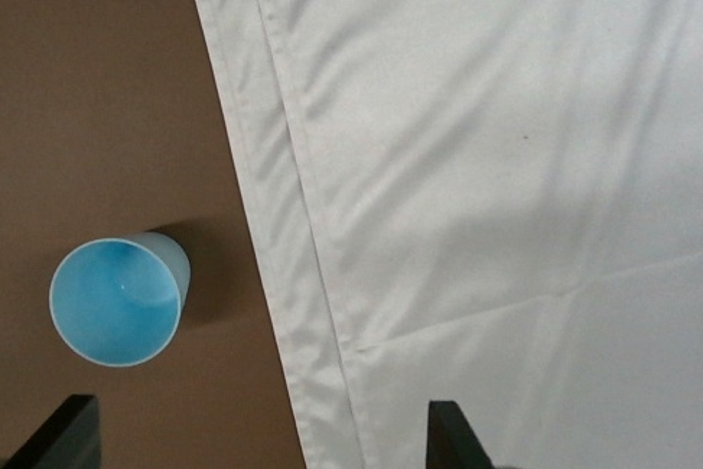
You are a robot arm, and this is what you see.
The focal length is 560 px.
For alignment with the blue cup at 117,290, what lateral step should the arm take? Roughly is fine. Tell me briefly. -> Just about 5 inches to the left.
For alignment with the cloth at 487,67, what lateral step should the arm take? Roughly is fine. Tell me briefly. -> Just about 5 inches to the right.
Determine the vertical component, in the gripper camera image, of the cloth at 487,67's offset from the gripper's pointing line. Roughly is fine. Tell me briefly. -> 6 inches up relative to the gripper axis.
